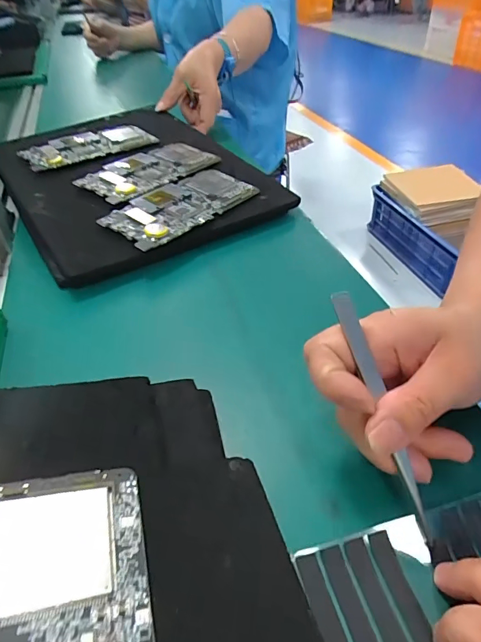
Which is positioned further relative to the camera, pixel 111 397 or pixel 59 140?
pixel 59 140

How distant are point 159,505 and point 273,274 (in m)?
0.260

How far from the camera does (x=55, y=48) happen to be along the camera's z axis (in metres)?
1.276

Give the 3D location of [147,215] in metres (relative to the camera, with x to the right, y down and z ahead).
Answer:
(-0.086, -0.098, 0.394)

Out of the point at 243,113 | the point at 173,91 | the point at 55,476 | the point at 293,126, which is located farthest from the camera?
the point at 293,126

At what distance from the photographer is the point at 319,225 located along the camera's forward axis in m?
1.890

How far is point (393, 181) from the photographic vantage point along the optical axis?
62.68 inches

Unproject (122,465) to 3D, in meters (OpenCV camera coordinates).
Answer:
(-0.052, 0.063, 0.187)

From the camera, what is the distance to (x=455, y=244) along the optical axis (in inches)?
57.70

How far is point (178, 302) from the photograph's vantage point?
370mm

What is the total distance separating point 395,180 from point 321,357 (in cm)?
158.1

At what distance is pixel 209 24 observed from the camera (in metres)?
0.865

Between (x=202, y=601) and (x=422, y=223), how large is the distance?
155.6 centimetres

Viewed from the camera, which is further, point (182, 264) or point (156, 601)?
point (182, 264)

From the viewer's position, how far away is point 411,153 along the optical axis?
90.48 inches

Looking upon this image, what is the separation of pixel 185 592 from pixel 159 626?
0.045 feet

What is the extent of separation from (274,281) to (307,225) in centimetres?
8.3

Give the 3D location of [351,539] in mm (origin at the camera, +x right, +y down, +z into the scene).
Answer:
(53, 105, 205)

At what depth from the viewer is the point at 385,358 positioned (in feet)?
0.699

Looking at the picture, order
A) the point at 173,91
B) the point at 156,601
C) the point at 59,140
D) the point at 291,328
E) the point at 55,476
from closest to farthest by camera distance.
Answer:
the point at 156,601
the point at 55,476
the point at 291,328
the point at 59,140
the point at 173,91

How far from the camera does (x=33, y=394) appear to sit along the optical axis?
21.0cm

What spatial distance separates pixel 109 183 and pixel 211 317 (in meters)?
0.183

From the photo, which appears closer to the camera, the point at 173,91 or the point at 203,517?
the point at 203,517
